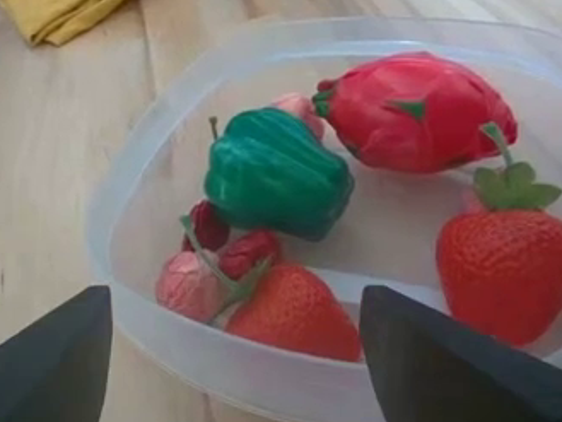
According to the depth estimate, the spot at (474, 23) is 9.4 inches from the camera.
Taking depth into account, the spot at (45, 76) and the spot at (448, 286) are 12.1 inches apart.
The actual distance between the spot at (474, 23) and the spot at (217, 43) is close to 6.9 inches.
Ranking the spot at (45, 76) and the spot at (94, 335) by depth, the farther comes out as the spot at (45, 76).
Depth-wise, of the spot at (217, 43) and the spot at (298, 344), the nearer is the spot at (298, 344).
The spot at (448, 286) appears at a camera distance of 7.6 inches.
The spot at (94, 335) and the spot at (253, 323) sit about 3.3 inches from each other.
